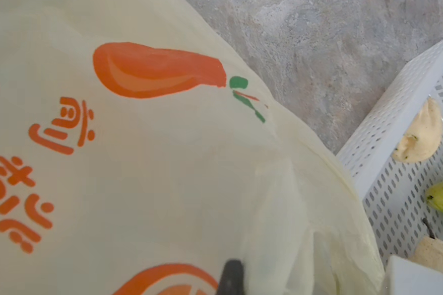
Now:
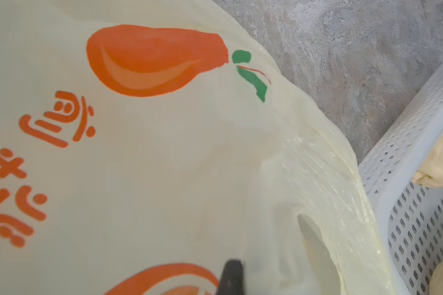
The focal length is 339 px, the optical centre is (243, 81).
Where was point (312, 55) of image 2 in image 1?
[278, 58]
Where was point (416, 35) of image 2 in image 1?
[380, 35]
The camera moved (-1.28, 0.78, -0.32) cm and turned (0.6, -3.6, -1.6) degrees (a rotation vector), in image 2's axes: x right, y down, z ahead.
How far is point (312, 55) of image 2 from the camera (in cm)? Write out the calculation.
In image 1: (278, 58)
Lens distortion: small
Corrected for the turn = (278, 58) rotated by (-0.6, 3.6, 1.6) degrees = (300, 63)
Shift in x = 300 - 312 = -12 px
Pixels from centre = 300 - 243 = 57 px
Depth = (focal length * move right - pixels from centre * move ahead) / shift = (339 * (-1.28) - 57 * (-0.32)) / (-12) = (-433.92 - (-18.24)) / (-12) = -415.68 / (-12) = 34.6 cm
